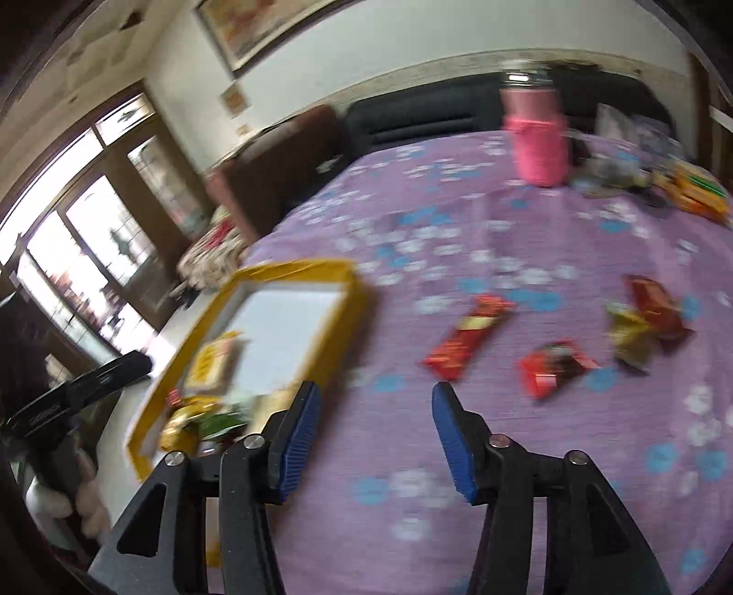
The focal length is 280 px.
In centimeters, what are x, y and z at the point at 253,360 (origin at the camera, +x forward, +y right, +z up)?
(29.2, -13.4, -5.2)

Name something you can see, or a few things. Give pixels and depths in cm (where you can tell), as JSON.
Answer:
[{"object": "long red bar wrapper", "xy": [467, 338], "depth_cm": 21.1}, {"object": "purple flower-print cloth", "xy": [526, 238], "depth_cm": 26.1}, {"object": "short red-and-black packet", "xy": [555, 366], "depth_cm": 16.2}, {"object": "box", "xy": [352, 293], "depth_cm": 25.3}, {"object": "steel lid", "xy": [528, 75]}, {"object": "gold-green crinkled packet", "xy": [630, 336]}]

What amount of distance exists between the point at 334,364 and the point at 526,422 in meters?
0.157

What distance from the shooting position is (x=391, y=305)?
275 millimetres

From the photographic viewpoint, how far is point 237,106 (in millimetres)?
1735

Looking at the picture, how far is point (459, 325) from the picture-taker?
22.6 centimetres

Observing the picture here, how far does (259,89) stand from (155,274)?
2128 millimetres

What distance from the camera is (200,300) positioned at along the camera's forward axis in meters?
2.366

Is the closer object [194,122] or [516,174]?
[516,174]

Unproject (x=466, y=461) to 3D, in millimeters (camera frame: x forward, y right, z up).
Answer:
(64, 24, -39)

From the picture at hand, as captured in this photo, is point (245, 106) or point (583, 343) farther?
point (245, 106)

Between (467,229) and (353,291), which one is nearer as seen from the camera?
(353,291)

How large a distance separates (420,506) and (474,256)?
0.232 meters

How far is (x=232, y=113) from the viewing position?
1806 millimetres

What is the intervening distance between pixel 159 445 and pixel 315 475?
0.802 feet

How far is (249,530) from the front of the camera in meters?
0.043

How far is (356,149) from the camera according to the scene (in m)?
1.430

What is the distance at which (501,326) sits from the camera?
0.695 ft
